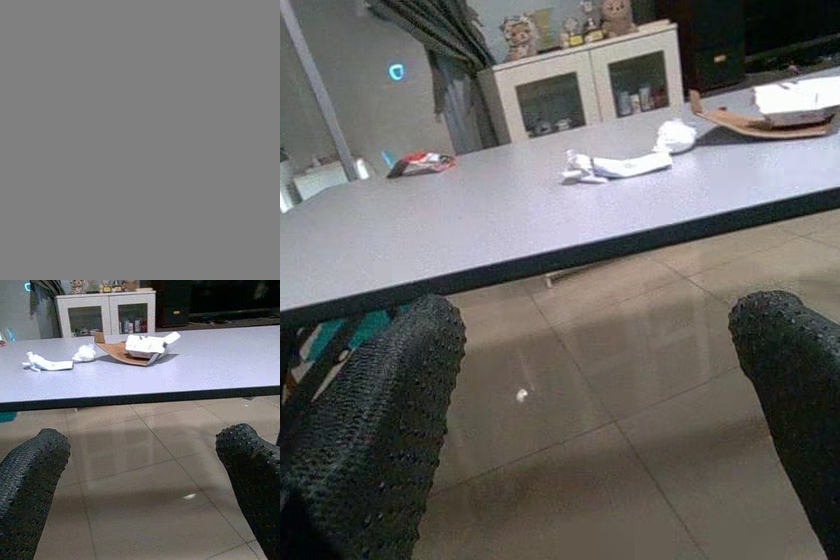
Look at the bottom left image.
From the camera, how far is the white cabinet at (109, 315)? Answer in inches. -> 59.1 inches
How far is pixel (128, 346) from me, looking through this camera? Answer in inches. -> 21.7 inches
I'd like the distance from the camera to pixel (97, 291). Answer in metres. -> 1.600 metres
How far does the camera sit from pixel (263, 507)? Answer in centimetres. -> 7.5 centimetres
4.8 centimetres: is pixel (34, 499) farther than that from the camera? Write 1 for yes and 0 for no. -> 1
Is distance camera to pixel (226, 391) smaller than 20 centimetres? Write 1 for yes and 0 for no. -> 0
